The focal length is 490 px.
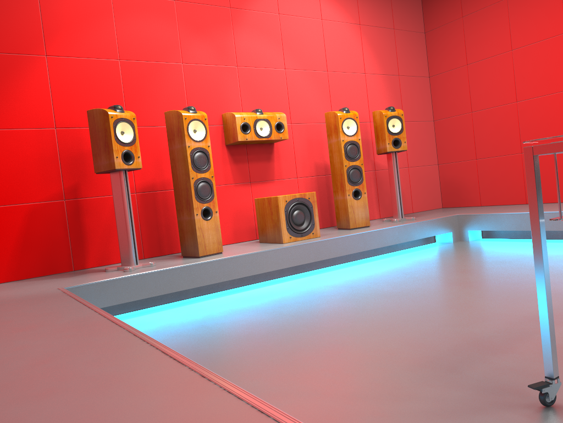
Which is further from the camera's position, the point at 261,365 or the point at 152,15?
the point at 152,15

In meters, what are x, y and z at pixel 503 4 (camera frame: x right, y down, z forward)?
(2.16, -2.01, 4.74)

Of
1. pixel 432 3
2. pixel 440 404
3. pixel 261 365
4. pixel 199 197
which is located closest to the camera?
pixel 440 404

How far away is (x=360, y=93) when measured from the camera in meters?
4.97

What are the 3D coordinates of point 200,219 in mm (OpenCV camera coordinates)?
(-554, 55, 3354)

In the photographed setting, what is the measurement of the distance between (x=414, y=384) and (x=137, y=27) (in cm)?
330

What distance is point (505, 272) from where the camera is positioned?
9.65ft

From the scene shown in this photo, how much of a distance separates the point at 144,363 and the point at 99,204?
2.56 meters

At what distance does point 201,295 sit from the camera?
3.31 metres

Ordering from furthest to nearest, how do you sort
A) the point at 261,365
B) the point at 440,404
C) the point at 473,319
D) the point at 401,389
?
the point at 473,319 → the point at 261,365 → the point at 401,389 → the point at 440,404

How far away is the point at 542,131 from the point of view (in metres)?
4.57

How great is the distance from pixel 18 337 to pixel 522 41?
4.82 meters

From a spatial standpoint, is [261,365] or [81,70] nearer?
[261,365]

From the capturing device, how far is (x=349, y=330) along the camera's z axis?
2.13 metres

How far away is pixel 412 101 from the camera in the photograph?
539cm

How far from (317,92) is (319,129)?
352 mm

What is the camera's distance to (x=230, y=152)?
4.13 m

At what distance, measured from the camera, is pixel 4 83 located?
10.6ft

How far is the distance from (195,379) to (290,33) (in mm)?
3996

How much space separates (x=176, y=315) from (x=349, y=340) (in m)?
1.19

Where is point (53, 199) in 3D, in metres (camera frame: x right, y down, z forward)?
(-1.57, -0.08, 3.36)

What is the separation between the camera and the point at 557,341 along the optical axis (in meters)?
1.72
